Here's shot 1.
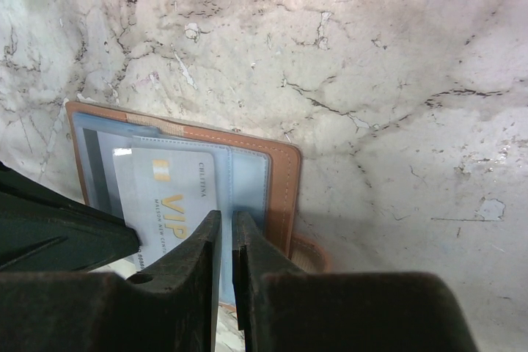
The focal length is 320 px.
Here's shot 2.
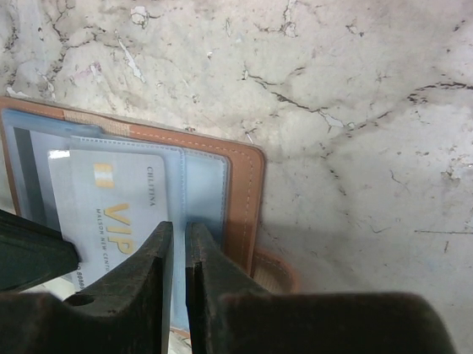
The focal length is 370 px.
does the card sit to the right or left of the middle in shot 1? Left
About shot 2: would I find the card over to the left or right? Left
